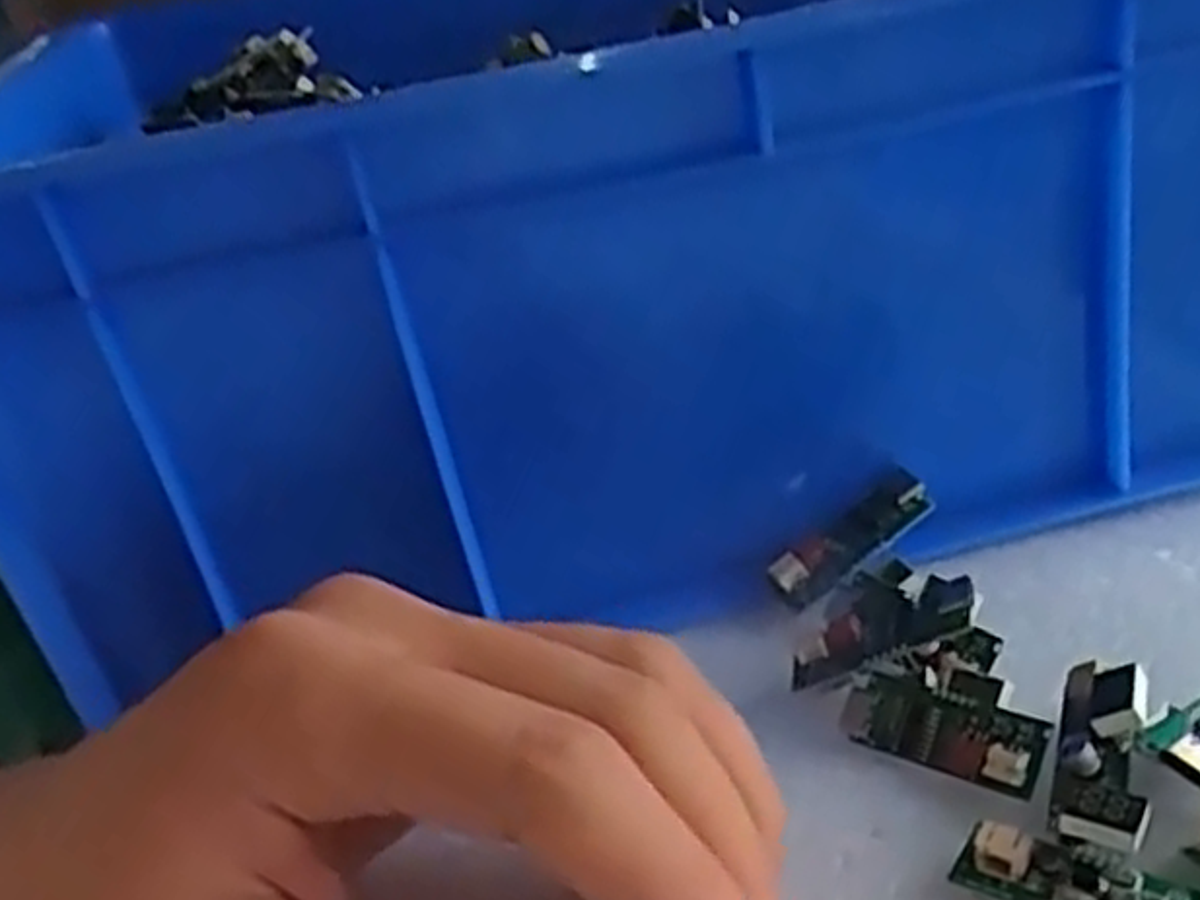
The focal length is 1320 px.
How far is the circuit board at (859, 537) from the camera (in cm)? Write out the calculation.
Endpoints: (777, 595), (921, 481)
True size ≈ 4.0 cm
Size in the image = √((921 − 777)² + (595 − 481)²) = 184 px
Distance = focal length × true size / size in the image = 1320 × 4.0 / 184 = 28.7 cm
